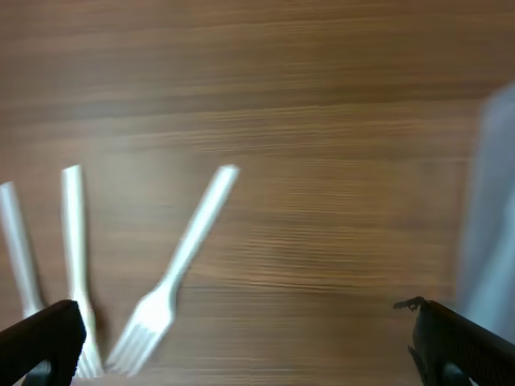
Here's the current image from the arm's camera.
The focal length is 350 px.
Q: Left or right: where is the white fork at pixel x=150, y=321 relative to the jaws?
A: Left, that's it.
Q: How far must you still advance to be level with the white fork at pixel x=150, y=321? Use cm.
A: 12.9cm forward.
